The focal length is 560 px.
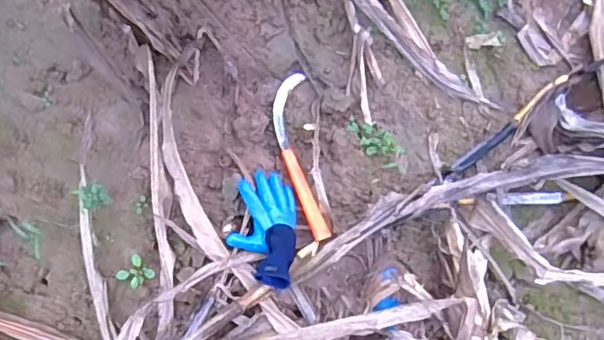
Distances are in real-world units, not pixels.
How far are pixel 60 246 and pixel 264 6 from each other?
680mm

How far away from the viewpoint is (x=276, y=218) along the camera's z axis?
1.097 meters

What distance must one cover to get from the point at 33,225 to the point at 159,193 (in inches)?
11.15

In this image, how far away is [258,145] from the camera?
46.17 inches

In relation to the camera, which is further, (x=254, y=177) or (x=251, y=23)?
(x=251, y=23)

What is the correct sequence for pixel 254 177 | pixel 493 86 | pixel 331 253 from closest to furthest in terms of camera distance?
1. pixel 331 253
2. pixel 254 177
3. pixel 493 86

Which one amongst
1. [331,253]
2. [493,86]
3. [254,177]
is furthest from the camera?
[493,86]

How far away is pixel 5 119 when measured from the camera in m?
1.232

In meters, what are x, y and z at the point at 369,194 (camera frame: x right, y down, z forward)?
(0.140, 0.051, 1.177)

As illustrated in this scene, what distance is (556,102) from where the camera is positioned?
1201mm

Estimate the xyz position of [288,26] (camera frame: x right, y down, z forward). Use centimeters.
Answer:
(-2.9, -30.8, 121.0)

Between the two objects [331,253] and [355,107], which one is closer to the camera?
[331,253]

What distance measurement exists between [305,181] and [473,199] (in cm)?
34.8

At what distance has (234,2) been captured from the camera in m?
1.276

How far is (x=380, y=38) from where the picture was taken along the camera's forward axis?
1256 millimetres

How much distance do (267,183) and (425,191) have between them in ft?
1.037

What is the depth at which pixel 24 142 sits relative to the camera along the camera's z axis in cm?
121.9

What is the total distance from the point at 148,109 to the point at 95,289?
380 millimetres

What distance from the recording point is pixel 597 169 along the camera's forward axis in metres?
1.115

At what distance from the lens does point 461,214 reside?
3.830 ft

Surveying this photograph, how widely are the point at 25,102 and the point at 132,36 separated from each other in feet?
1.036

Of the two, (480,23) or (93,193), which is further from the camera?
(480,23)

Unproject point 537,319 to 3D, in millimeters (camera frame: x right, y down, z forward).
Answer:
(492, 313, 1178)
